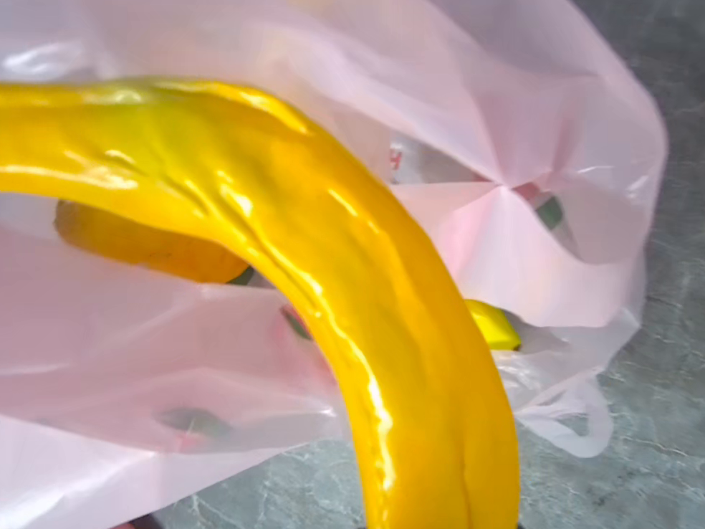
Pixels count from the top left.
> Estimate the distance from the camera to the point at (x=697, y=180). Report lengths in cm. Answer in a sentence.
Looking through the camera, the point at (x=697, y=180) is about 18.9 centimeters away.
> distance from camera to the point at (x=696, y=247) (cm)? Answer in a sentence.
From where the picture was taken, the point at (x=696, y=247) is about 19.2 centimeters away.
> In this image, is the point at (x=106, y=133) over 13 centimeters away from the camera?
No
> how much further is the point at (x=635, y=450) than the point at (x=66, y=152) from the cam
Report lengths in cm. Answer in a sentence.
Behind the point at (x=66, y=152), at a greater camera distance, sits the point at (x=635, y=450), by 13.2 centimeters.
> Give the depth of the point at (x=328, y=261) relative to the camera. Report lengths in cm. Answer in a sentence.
The z-distance from the camera to the point at (x=328, y=261) is 7.4 centimeters.
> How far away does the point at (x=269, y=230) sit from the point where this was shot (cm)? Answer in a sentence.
The point at (x=269, y=230) has a depth from the camera of 7.5 centimeters.
